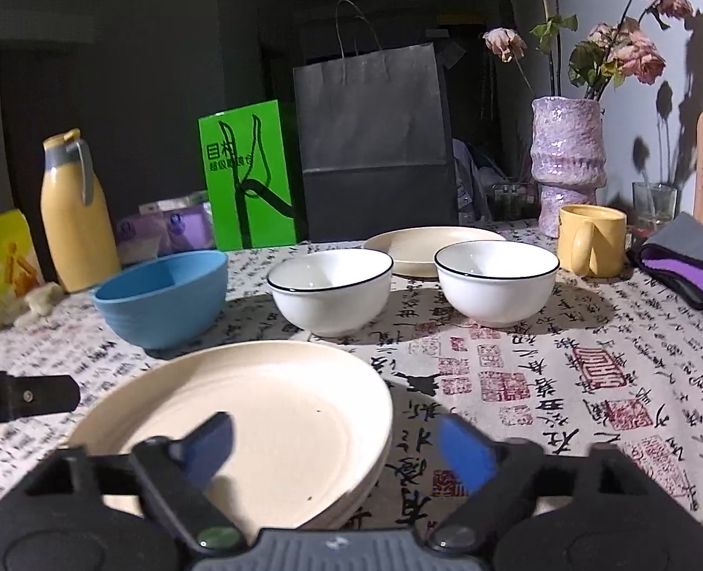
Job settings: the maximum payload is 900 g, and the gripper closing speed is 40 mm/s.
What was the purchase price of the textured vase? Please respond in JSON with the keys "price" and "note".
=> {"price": null, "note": "The purchase price cannot be determined from the photo."}
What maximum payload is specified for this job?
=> 900 g
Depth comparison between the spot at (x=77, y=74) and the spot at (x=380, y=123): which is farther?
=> spot at (x=77, y=74)
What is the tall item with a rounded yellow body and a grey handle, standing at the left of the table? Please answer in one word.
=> Jug
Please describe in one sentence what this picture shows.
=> A gripper faces a table covered with a cloth bearing printed calligraphy, on which stand bowls, plates, a mug, a jug, bags and a vase of flowers.
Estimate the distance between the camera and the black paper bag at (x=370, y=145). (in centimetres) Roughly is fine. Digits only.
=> 65
